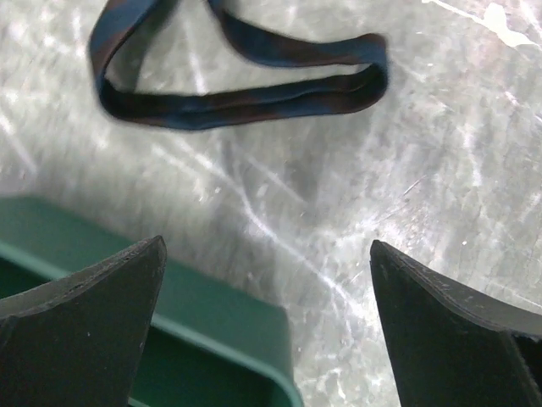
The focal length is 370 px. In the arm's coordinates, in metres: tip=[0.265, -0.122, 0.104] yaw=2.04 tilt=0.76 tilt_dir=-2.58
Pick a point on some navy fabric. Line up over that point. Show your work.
Navy fabric: pixel (341, 93)
Going straight down, the gripper lands at: (284, 213)
Gap right in the picture: about 0.034 m
Gap up in the picture: about 0.076 m
Picture right, in the arm's axes = (cos(yaw), sin(yaw)) = (cos(2.04), sin(2.04)) = (-0.452, 0.892)
Picture up, in the arm's axes = (-sin(yaw), cos(yaw)) = (-0.892, -0.452)
Move = gap right * picture right + gap up * picture up = 0.034 * (-0.452, 0.892) + 0.076 * (-0.892, -0.452) = (-0.083, -0.004) m
Goal = tip + move = (0.265, -0.122) + (-0.083, -0.004) = (0.182, -0.126) m
Length of the move = sqrt((-0.083)^2 + (-0.004)^2) = 0.083 m
Already lined up (within 0.02 m)? 0.083 >= 0.02, so no
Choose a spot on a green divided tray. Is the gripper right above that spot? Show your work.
Green divided tray: pixel (7, 243)
Going straight down, the gripper lands at: (284, 213)
Gap right in the picture: about -0.128 m
Gap up in the picture: about -0.006 m
Picture right, in the arm's axes = (cos(yaw), sin(yaw)) = (cos(2.04), sin(2.04)) = (-0.452, 0.892)
Picture up, in the arm's axes = (-sin(yaw), cos(yaw)) = (-0.892, -0.452)
Move = gap right * picture right + gap up * picture up = -0.128 * (-0.452, 0.892) + (-0.006) * (-0.892, -0.452) = (0.063, -0.111) m
Goal = tip + move = (0.265, -0.122) + (0.063, -0.111) = (0.328, -0.233) m
Length of the move = sqrt(0.063^2 + (-0.111)^2) = 0.128 m
Lined up (within 0.02 m)? 0.128 >= 0.02, so no
